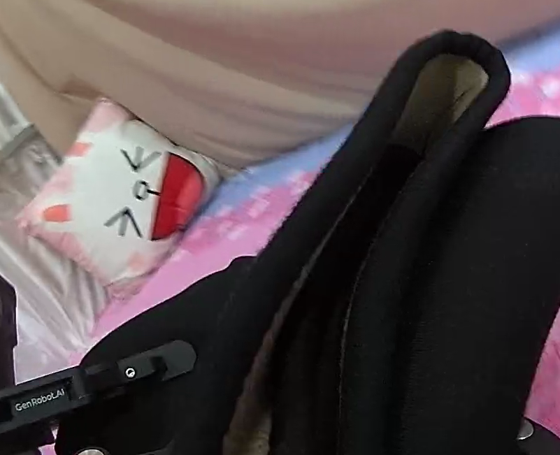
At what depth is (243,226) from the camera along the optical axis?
0.708 meters

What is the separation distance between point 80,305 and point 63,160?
343mm

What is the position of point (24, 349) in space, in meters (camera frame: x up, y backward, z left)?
(-0.255, -0.810, 0.581)

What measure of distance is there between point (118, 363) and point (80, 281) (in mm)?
848

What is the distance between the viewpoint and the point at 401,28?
0.496 meters

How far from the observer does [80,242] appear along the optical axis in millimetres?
858

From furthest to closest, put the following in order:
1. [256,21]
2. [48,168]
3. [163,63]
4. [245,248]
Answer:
[48,168] → [163,63] → [245,248] → [256,21]

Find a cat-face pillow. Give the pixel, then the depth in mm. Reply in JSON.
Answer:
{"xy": [126, 196], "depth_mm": 859}

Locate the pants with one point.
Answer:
(419,287)

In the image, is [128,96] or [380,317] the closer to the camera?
[380,317]

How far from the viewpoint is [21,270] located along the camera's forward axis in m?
0.856

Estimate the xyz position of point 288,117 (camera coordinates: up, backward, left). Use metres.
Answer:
(0.190, -0.730, -0.011)

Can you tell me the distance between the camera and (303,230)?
7.2 centimetres

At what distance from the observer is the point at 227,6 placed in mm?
549

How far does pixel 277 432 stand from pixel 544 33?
0.603 metres

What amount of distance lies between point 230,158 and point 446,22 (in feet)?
1.767

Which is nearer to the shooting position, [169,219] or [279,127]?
[279,127]

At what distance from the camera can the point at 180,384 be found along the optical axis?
21.7 cm

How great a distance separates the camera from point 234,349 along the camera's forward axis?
0.067 metres
